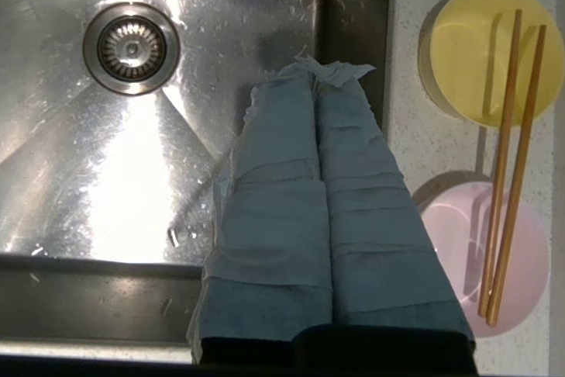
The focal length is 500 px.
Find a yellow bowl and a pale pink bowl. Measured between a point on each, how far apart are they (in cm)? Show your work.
Yellow bowl: at (463, 52), depth ≈ 43.6 cm
Pale pink bowl: at (456, 212), depth ≈ 42.3 cm
Offset across the image ≈ 13.8 cm
Depth offset = 43.6 - 42.3 = 1.3 cm
Straight-line distance = √(offset across the image² + depth offset²) = √(13.8² + 1.3²) = 13.9 cm
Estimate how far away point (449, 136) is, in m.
0.435
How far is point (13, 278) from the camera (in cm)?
55.4
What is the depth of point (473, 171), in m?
0.432
